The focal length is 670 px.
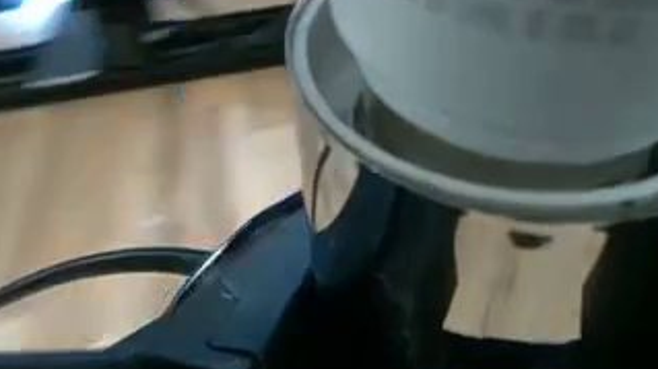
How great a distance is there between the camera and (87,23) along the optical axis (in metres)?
0.651

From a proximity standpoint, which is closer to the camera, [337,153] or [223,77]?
[337,153]

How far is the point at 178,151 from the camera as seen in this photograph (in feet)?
1.777

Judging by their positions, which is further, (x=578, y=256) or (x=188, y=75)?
(x=188, y=75)

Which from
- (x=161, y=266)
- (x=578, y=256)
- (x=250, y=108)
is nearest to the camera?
(x=578, y=256)

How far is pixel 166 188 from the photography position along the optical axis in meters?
0.512

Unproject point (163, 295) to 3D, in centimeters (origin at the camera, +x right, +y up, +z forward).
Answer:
(-10.3, -6.9, 44.4)

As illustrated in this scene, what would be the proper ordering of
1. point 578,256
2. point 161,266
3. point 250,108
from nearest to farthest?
point 578,256 < point 161,266 < point 250,108

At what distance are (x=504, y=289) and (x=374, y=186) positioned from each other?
0.015 m

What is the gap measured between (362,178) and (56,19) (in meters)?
0.680

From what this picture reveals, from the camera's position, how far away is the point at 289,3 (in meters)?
0.641

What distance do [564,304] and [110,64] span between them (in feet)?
1.929

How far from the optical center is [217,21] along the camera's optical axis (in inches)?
24.88

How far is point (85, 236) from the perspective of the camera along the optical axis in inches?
19.18

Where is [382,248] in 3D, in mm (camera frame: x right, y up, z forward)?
(5, -6, 66)

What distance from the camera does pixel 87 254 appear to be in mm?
474

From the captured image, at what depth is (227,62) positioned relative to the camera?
0.602 m

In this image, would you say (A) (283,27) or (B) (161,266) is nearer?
(B) (161,266)

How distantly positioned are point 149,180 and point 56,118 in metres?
0.129

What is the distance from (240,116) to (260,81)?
0.164 ft

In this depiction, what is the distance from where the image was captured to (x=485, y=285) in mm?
62

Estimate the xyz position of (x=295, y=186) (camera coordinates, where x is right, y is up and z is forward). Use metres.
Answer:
(-0.023, -0.001, 0.498)
